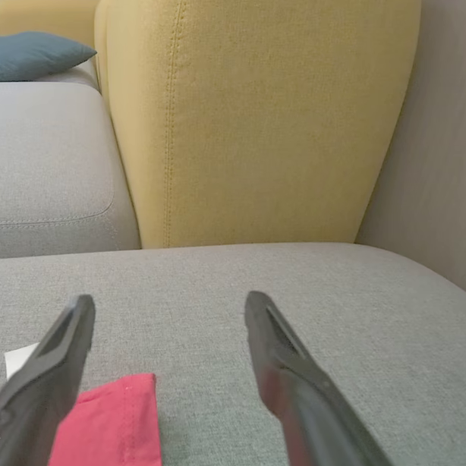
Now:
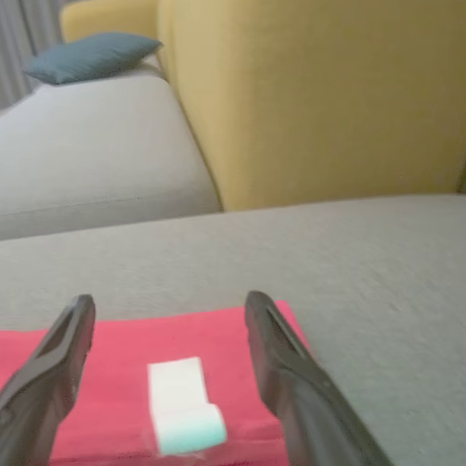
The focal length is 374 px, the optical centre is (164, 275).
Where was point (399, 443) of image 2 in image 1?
out of view
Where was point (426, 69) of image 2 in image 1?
[335, 122]
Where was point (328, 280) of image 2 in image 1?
[224, 346]
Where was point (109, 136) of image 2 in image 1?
[25, 149]
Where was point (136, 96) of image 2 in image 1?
[63, 104]
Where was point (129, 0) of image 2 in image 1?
[67, 1]
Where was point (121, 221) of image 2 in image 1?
[27, 247]
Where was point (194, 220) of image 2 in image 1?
[99, 261]
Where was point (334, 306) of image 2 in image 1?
[227, 380]
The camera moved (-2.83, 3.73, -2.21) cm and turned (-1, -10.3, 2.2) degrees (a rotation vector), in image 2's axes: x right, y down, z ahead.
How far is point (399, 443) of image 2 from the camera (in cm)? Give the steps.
Same point in image 1: out of view, so can't triangulate
Depth by eye ≈ 16.2 cm
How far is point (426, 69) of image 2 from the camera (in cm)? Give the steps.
Same point in image 1: (335, 122)
Lens distortion: too large to triangulate
Depth by eye ≈ 39.7 cm
